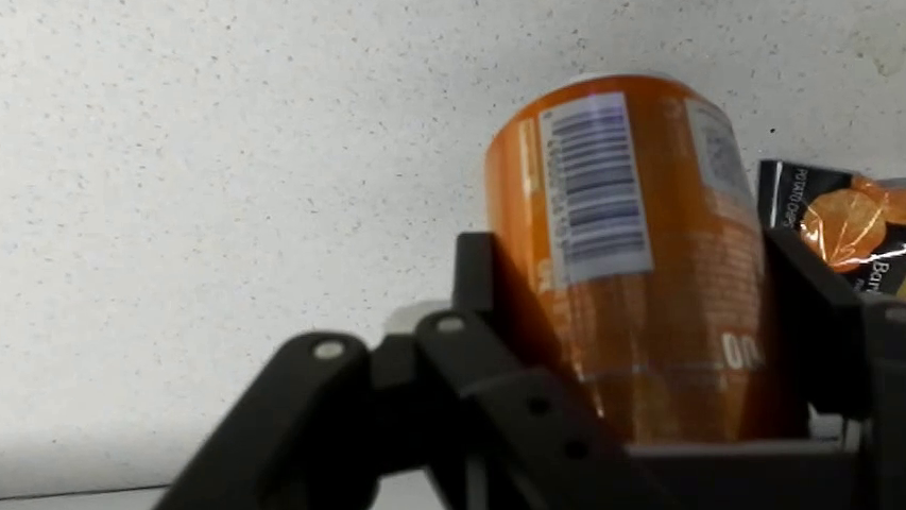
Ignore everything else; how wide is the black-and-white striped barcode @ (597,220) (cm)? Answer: 1.7
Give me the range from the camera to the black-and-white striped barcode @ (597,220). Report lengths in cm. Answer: 14.0
